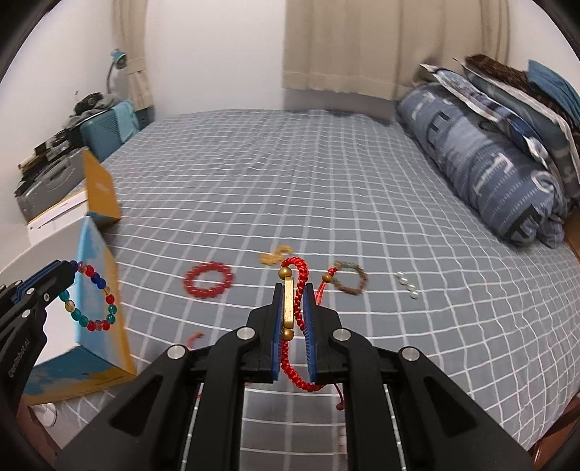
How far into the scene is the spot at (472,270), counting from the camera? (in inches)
Roughly 12.7 in.
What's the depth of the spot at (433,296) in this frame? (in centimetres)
Roughly 29.7 cm.
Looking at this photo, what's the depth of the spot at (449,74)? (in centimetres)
Roughly 54.3 cm.
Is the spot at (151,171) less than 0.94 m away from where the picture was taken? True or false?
True.
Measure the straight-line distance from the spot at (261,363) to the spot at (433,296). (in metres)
Roughly 0.332 m.
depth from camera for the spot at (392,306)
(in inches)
Roughly 11.4 in.
